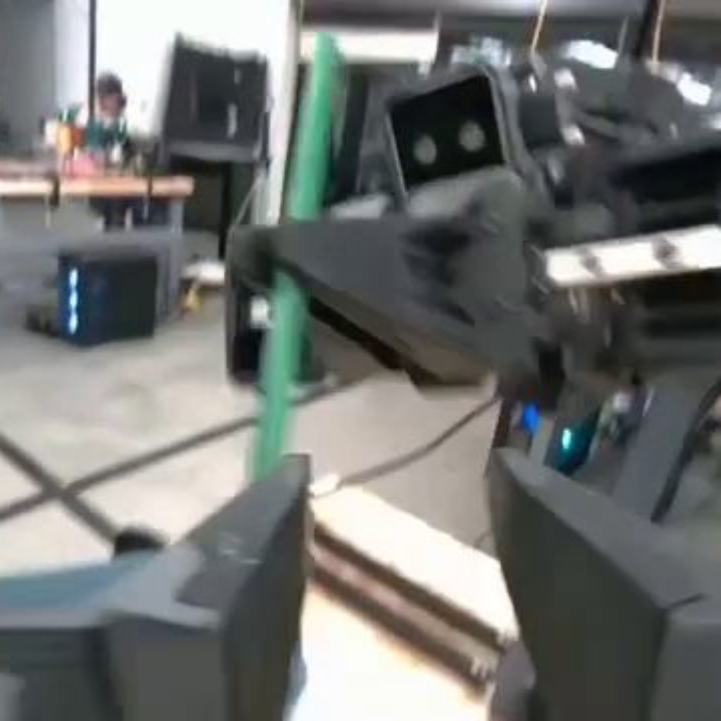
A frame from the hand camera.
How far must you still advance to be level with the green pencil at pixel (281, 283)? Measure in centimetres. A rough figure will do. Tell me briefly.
About 6 cm along the axis.
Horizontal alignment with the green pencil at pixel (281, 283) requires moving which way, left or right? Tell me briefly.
I'd say left.
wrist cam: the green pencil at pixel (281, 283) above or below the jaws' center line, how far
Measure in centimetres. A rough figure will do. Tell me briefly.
Approximately 2 cm up.
